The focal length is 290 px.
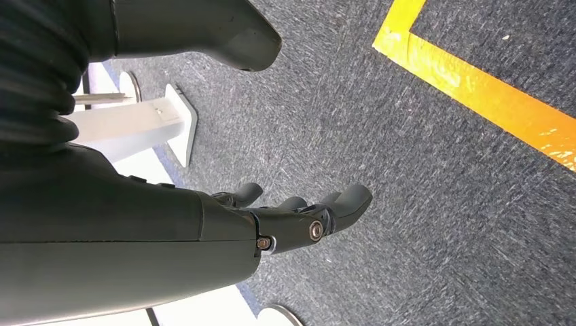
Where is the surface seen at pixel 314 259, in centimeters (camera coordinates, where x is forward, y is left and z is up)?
(84.1, -8.0, -26.5)

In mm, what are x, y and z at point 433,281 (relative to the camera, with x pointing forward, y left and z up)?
(599, -302, -237)

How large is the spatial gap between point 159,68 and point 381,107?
1.08m

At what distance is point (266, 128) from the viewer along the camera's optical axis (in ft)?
2.84

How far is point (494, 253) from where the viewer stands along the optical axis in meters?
0.51

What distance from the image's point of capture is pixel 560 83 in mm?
406

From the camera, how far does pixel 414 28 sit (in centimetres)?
52.3

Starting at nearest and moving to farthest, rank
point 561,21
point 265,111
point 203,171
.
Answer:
1. point 561,21
2. point 265,111
3. point 203,171

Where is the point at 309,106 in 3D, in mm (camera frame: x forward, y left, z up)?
(734, -56, 152)

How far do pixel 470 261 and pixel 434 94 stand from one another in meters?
0.32

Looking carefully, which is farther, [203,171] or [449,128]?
[203,171]

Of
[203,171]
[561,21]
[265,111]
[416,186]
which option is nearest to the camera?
[561,21]

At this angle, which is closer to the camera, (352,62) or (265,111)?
(352,62)

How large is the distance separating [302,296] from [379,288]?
0.30 metres

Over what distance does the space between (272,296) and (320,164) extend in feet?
1.86

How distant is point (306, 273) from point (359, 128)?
479mm

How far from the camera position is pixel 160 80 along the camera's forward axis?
131.4cm

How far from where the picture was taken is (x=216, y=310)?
1.19 meters

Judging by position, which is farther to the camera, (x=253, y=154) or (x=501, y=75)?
(x=253, y=154)

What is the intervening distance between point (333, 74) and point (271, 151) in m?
0.31

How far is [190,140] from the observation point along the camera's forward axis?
1191mm

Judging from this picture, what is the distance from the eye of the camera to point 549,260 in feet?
1.50

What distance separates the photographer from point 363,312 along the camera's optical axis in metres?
0.75
